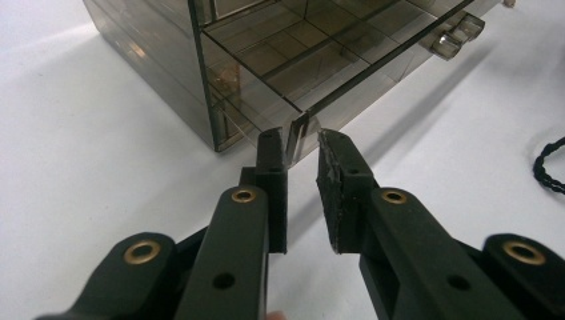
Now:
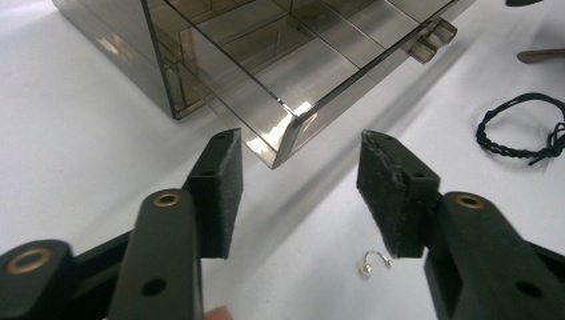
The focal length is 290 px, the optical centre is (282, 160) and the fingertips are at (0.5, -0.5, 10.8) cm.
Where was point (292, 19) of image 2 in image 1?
[336, 44]
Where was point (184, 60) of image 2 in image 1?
[229, 97]
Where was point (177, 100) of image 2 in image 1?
[221, 134]
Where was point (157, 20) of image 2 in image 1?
[209, 62]
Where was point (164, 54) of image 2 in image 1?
[212, 92]
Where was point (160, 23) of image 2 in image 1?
[209, 63]
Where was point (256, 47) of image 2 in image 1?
[299, 76]
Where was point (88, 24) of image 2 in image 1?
[131, 52]
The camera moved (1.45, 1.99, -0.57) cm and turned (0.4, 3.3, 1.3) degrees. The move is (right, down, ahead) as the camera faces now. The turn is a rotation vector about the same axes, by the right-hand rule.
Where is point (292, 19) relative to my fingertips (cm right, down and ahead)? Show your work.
Same point in image 1: (336, 44)
Lens distortion: small
Corrected for the turn = (336, 44) rotated by (-0.4, -3.3, -1.3) degrees = (316, 46)
Disparity in y = 46 − 19 = 27 px
Pixels from centre = 46 − 160 = -114 px
Depth = (focal length × move down − pixels from centre × move ahead) / disparity = (290 × 1.99 − (-114) × (-0.57)) / 27 = (577.1 − 64.98) / 27 = 512.12 / 27 = 19.0 cm
Right of the camera = (x − centre x) × depth / focal length = (292 − 282) × 19.0 / 290 = 0.7 cm
Down from the camera = (y − centre y) × depth / focal length = (19 − 160) × 19.0 / 290 = -9.2 cm
Offset = (right, down, depth) − fingertips = (0.7, -9.2, 19.0) − (0.5, -0.5, 10.8) = (0.2, -8.7, 8.2) cm
Is that point where the fingertips would close? no
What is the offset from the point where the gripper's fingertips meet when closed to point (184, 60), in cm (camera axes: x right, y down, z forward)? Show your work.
Same point in image 1: (229, 97)
Lens distortion: small
Corrected for the turn = (229, 97) rotated by (-0.4, -3.3, -1.3) degrees = (210, 100)
Disparity in y = 100 − 60 = 40 px
Pixels from centre = 100 − 160 = -60 px
Depth = (focal length × move down − pixels from centre × move ahead) / disparity = (290 × 1.99 − (-60) × (-0.57)) / 40 = (577.1 − 34.2) / 40 = 542.9 / 40 = 13.6 cm
Right of the camera = (x − centre x) × depth / focal length = (184 − 282) × 13.6 / 290 = -4.6 cm
Down from the camera = (y − centre y) × depth / focal length = (60 − 160) × 13.6 / 290 = -4.7 cm
Offset = (right, down, depth) − fingertips = (-4.6, -4.7, 13.6) − (0.5, -0.5, 10.8) = (-5.1, -4.2, 2.8) cm
Is that point where the fingertips would close? no
